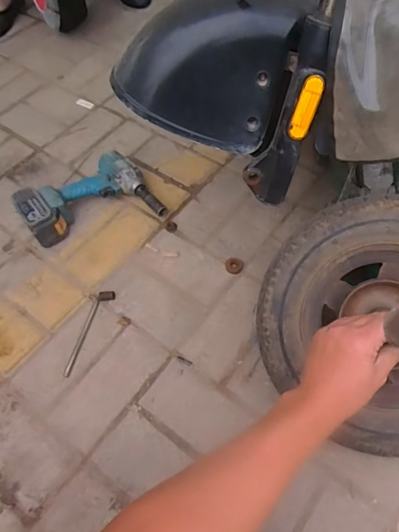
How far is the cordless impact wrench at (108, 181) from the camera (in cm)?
80.0
